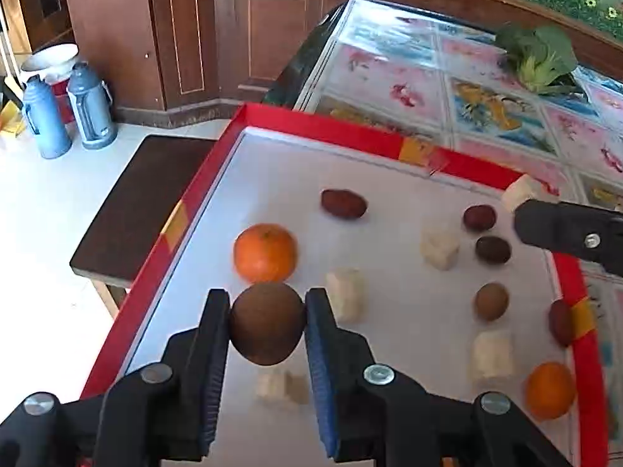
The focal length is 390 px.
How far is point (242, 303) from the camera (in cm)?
10.8
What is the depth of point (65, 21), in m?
1.684
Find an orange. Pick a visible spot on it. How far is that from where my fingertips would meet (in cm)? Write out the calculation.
Where the fingertips would meet: at (263, 305), depth ≈ 13.1 cm
Orange: at (266, 248), depth ≈ 19.3 cm
Forward = object depth - fingertip depth = 19.3 - 13.1 = 6.2 cm
Right of the fingertips ≈ 0.2 cm
Down from the fingertips ≈ -1.3 cm
Distance = sqrt(forward^2 + right^2 + down^2) = sqrt(6.2^2 + 0.2^2 + (-1.3)^2) = 6.3 cm
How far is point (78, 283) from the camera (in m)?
1.077
